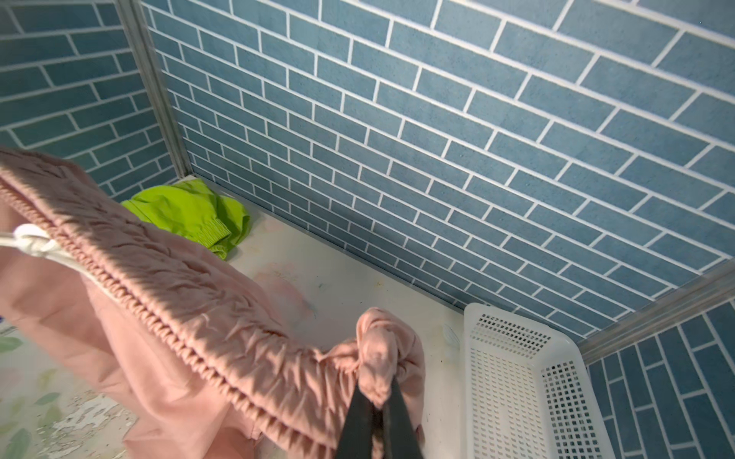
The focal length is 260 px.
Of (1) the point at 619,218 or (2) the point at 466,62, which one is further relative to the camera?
(1) the point at 619,218

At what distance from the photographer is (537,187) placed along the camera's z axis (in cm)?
46.1

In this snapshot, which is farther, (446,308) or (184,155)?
(184,155)

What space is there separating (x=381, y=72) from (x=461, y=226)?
328 mm

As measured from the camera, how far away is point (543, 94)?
379mm

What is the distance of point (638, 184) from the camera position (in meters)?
0.404

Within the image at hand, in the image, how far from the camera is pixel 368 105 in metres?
0.483

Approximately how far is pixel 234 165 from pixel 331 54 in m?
0.433

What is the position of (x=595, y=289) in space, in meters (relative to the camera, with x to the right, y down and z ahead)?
(0.466, 0.100, 0.543)

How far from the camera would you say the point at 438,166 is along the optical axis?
19.95 inches

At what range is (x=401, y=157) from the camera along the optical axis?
523mm

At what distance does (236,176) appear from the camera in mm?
755

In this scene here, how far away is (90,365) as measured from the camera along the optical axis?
25.3cm

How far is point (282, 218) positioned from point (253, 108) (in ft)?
0.965

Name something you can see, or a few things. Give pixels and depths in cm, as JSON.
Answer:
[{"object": "blue brick-patterned wall", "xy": [477, 139], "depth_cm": 44.9}]

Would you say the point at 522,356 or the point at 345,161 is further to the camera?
the point at 522,356

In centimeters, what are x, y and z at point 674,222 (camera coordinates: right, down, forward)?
(48.5, -2.6, 41.7)

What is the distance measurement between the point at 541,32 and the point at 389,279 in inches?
21.73
